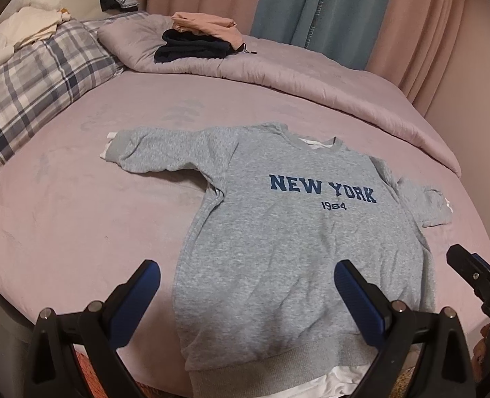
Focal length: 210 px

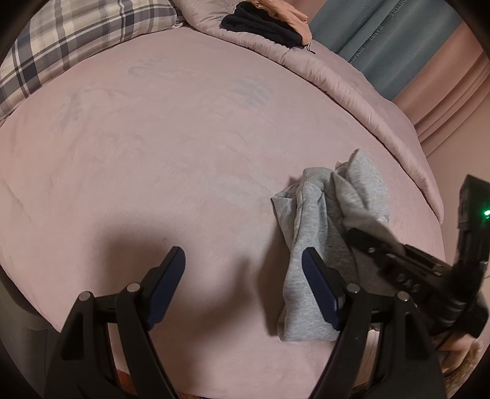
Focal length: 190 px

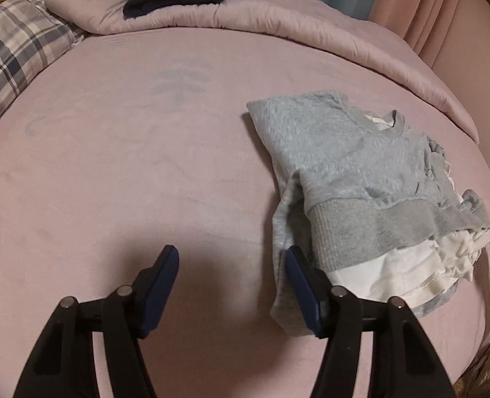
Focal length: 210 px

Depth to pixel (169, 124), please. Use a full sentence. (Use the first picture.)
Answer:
From where the picture was taken, pixel (169, 124) is about 15.8 in away.
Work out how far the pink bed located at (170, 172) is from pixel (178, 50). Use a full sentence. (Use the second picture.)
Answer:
The estimated distance from pixel (178, 50) to the pink bed located at (170, 172) is 15.1 in.
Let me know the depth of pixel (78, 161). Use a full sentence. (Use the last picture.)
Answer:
Pixel (78, 161) is at a depth of 6.4 in.
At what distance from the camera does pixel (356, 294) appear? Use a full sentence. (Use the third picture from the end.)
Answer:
Looking through the camera, pixel (356, 294) is about 3.1 in away.
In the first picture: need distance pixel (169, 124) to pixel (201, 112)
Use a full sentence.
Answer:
The Euclidean distance from pixel (169, 124) to pixel (201, 112) measures 3.4 in.
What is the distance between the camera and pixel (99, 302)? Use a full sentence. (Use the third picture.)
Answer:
Pixel (99, 302) sits 2.6 in from the camera.
